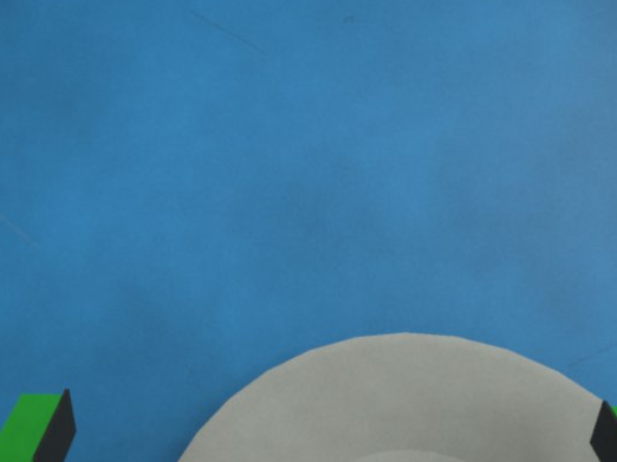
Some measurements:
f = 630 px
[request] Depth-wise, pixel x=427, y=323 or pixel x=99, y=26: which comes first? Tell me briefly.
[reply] Pixel x=427, y=323, by the look of it.
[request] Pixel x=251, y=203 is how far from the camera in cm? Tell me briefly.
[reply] Close to 19.3cm.
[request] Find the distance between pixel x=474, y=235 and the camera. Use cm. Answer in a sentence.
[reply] It's roughly 18.1cm from the lens.
